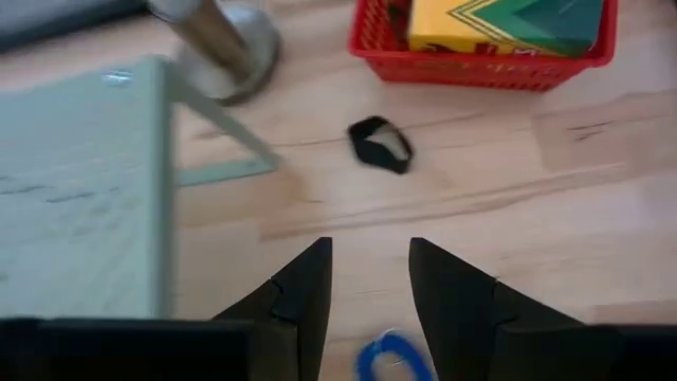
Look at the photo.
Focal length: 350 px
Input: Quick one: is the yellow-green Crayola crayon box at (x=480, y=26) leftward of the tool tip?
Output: no
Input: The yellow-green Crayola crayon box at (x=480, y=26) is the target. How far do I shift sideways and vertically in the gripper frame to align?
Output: right by 6.9 cm, up by 7.5 cm
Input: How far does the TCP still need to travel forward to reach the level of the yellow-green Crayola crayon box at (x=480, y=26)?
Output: about 11.7 cm
